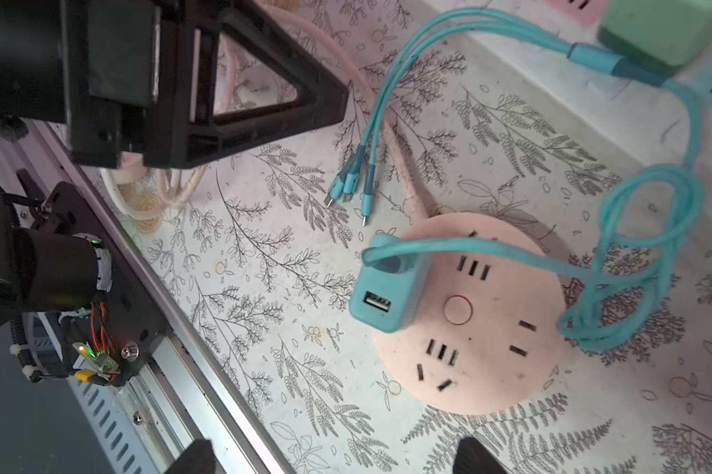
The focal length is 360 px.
Input: If the image were flipped so that left becomes right, which side of the teal cube plug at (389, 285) would the white power strip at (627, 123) be on, right or left?
Output: left
Input: If the photo were flipped horizontally, which side would the white power strip be on, right or left?
Output: left
Input: If the gripper ignored the item closer to the image's bottom edge, which of the teal cube plug or the white power strip would it pick?
Output: the white power strip
